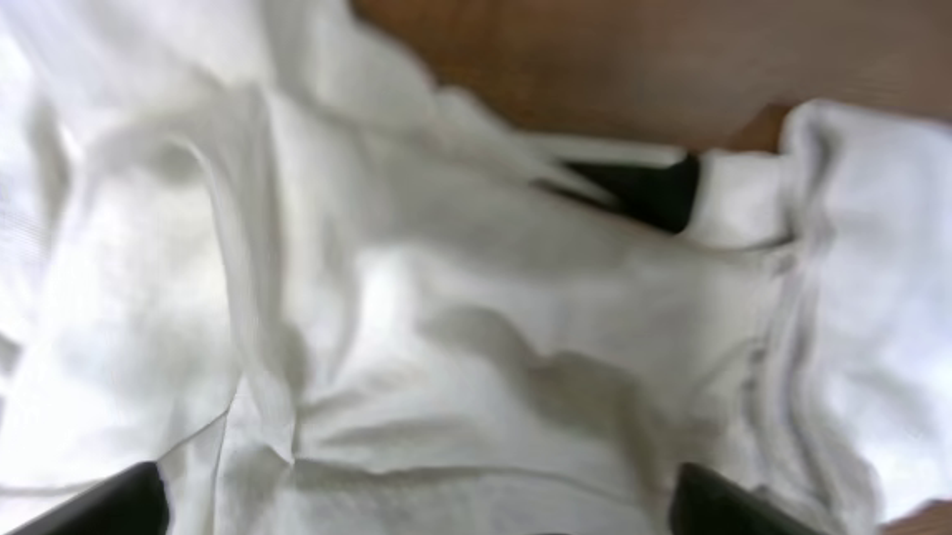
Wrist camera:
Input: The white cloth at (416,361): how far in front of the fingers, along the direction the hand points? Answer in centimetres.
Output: Around 4.7 centimetres to go.
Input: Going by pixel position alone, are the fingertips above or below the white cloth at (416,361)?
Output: In the 2D image, the fingertips are below the white cloth at (416,361).
